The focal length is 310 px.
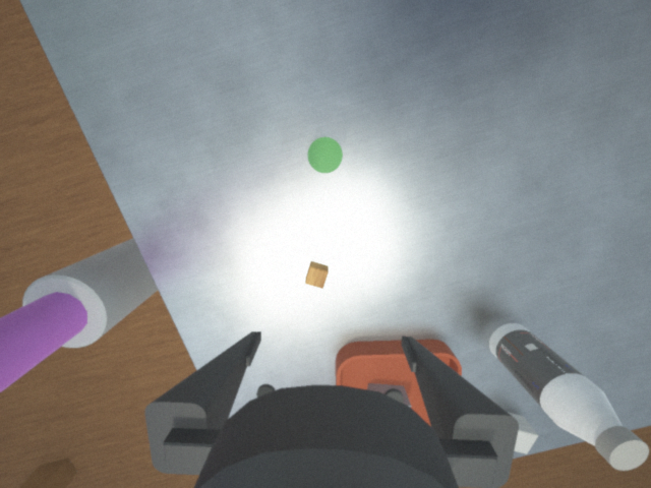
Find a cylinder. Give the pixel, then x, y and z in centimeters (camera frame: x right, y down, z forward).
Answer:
[324, 155], at (0.0, -7.6, 26.3)

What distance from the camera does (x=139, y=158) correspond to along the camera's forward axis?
1.040 ft

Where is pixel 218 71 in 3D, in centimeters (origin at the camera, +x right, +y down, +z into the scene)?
(-10.4, -16.7, 29.8)

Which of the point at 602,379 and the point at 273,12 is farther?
the point at 602,379

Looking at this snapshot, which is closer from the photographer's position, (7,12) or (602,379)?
(602,379)

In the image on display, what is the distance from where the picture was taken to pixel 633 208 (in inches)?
13.55

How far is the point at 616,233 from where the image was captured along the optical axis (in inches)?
13.84

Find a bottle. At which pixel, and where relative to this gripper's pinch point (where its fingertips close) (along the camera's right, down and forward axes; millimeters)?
(567,395), offset (214, 90, 124)

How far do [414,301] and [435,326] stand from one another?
0.149ft

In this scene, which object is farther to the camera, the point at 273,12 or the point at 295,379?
the point at 295,379

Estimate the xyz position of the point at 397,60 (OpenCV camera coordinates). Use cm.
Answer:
(7.0, -17.9, 29.9)

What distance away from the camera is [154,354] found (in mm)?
1162

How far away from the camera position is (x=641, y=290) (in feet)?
1.219

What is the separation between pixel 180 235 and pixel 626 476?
212.9cm

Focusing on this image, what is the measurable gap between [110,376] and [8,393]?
0.409m

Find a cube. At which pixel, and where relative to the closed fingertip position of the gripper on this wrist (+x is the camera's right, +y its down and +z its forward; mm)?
(316, 275), offset (-12, -13, 182)

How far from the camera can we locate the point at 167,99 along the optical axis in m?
0.303

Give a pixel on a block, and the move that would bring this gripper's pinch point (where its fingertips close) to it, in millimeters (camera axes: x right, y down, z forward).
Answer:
(524, 434), offset (248, 194, 235)

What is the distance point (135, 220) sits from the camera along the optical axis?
1.096 feet

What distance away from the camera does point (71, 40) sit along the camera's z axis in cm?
28.8

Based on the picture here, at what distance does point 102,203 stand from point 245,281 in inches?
36.59
